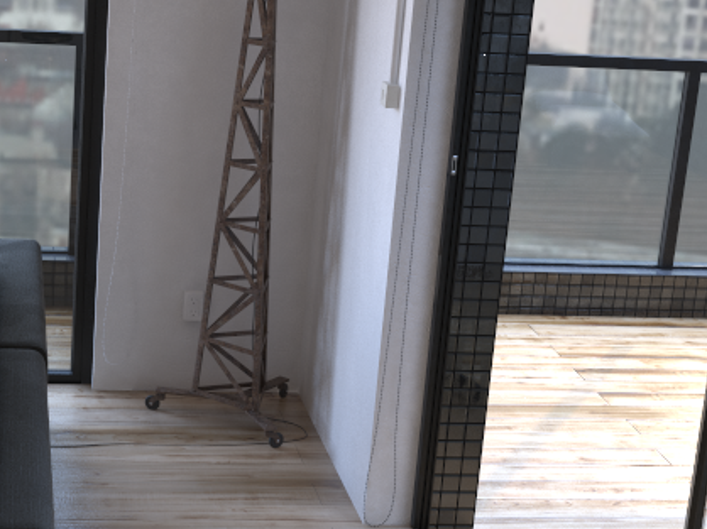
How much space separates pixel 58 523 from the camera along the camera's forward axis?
3939mm

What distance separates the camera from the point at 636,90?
620cm

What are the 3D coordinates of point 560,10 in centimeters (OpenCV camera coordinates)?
(559, -690, 4134)

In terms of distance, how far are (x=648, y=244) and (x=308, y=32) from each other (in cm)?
227

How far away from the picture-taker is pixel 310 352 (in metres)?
4.86

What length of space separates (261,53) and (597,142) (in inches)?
87.1

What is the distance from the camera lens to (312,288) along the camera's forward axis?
486 cm

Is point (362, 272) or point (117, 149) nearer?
point (362, 272)

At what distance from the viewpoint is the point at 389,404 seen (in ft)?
13.2

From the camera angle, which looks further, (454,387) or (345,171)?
(345,171)

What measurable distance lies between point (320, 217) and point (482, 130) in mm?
1002

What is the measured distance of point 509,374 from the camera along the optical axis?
5.53 m

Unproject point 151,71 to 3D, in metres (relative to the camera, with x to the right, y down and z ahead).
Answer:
(-0.63, -0.60, 4.63)

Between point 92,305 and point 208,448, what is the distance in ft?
2.24

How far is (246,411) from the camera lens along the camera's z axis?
4.63 metres

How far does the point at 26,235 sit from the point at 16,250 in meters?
0.50

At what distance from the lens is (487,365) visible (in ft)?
13.3

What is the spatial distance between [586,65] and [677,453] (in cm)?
181

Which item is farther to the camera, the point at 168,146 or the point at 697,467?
the point at 168,146

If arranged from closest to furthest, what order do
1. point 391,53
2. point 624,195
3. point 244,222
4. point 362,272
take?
point 391,53 → point 362,272 → point 244,222 → point 624,195

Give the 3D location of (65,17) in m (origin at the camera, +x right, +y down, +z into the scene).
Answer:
(-0.90, -0.77, 4.61)

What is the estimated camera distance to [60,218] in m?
4.79

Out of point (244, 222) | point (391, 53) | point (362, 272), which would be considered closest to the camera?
point (391, 53)
